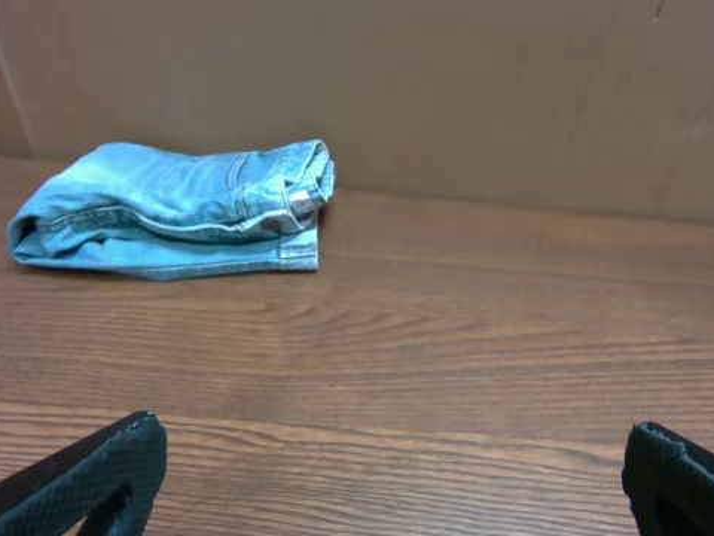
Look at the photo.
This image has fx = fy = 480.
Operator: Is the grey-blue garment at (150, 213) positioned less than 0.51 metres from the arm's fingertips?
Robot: yes
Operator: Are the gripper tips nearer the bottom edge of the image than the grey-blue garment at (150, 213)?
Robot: yes
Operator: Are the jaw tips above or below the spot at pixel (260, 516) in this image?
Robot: above
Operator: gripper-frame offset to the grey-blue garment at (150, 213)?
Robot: 0.213 metres to the left; 0.065 metres down; 0.319 metres forward
